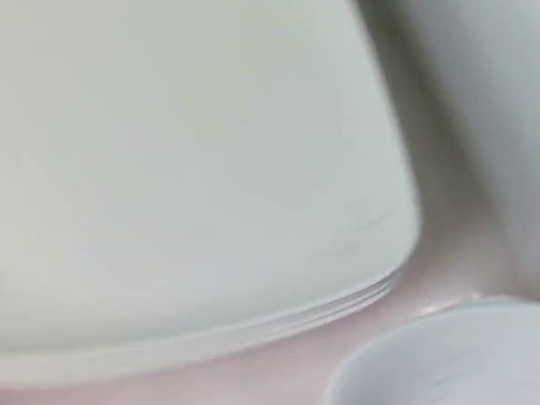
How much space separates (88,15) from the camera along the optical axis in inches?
16.51

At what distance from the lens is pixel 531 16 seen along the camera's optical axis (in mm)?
330

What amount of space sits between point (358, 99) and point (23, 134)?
159 millimetres

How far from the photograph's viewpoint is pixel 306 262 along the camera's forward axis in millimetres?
371

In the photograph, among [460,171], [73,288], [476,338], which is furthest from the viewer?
[460,171]

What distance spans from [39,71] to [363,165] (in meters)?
0.163

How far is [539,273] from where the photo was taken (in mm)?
412

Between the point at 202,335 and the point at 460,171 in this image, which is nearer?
the point at 202,335

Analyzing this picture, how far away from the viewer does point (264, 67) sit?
1.347ft

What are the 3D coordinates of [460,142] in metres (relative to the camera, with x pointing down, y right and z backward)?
(-0.033, 0.105, -0.449)

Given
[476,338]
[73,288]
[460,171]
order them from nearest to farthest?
1. [476,338]
2. [73,288]
3. [460,171]

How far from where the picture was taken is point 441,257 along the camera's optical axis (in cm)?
42.7

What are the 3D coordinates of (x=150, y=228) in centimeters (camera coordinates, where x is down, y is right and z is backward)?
(1.2, -5.4, -38.3)

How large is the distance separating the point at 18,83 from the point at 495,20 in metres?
0.226

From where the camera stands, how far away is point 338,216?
0.379 metres

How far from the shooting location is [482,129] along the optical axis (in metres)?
0.417

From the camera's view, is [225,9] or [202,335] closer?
[202,335]

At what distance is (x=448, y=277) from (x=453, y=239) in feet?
0.071

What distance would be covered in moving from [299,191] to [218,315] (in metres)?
0.070

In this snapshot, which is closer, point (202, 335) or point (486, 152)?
point (202, 335)

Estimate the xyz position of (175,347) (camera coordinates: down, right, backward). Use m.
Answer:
(0.062, -0.040, -0.359)

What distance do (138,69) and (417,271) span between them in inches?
6.85

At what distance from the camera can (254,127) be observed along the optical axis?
1.314 ft
